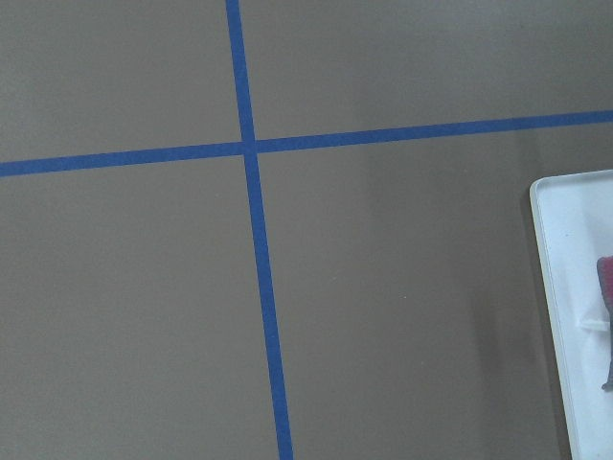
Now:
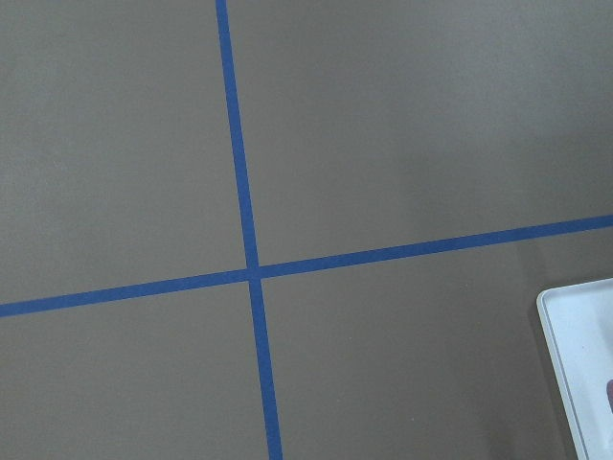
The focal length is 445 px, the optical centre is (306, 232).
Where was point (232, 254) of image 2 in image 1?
[226, 127]
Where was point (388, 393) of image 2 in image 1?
[381, 270]
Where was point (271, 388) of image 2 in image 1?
[266, 262]
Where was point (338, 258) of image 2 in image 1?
[338, 136]
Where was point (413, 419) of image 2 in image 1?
[403, 295]
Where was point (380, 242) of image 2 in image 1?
[382, 123]
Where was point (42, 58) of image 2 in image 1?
out of view
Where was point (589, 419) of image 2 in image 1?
[565, 300]
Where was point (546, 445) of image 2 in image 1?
[524, 322]
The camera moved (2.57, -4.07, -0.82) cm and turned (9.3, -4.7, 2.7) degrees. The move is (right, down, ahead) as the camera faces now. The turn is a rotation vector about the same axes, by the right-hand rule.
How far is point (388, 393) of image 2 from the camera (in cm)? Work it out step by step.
Same point in image 1: (381, 270)
Lens distortion: small
With the camera's turn undone = (381, 270) rotated by (-9.3, 4.7, -2.7) degrees = (425, 341)
Parallax in y = 341 - 393 = -52 px
Pixels from centre = 341 - 232 = 109 px
Depth = (focal length × move down - pixels from centre × move ahead) / parallax = (445 × (-4.07) - 109 × (-0.82)) / (-52) = (-1811.15 - (-89.38)) / (-52) = -1721.77 / (-52) = 33.1 cm
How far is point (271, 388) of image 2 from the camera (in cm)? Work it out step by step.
Same point in image 1: (266, 262)
Lens distortion: small
With the camera's turn undone = (266, 262) rotated by (-9.3, 4.7, -2.7) degrees = (305, 337)
Parallax in y = 337 - 388 = -51 px
Pixels from centre = 337 - 232 = 105 px
Depth = (focal length × move down - pixels from centre × move ahead) / parallax = (445 × (-4.07) - 105 × (-0.82)) / (-51) = (-1811.15 - (-86.1)) / (-51) = -1725.05 / (-51) = 33.8 cm
